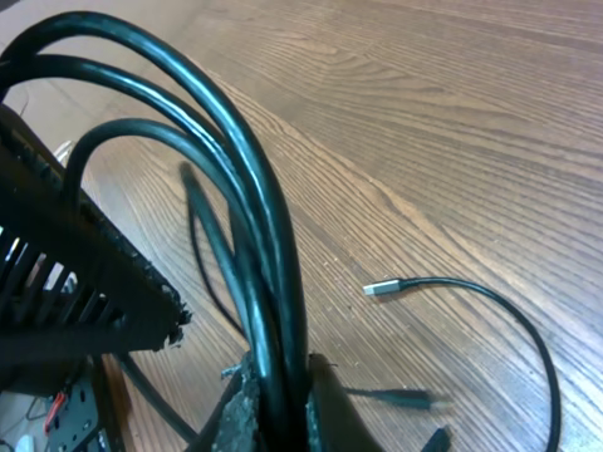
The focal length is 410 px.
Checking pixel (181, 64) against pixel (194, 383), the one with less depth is pixel (181, 64).
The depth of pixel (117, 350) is 11.7 cm.
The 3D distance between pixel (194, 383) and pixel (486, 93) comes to 40.0 cm.
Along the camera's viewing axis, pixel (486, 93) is 38.9 cm out.
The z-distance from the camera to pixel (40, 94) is 78.9 cm.
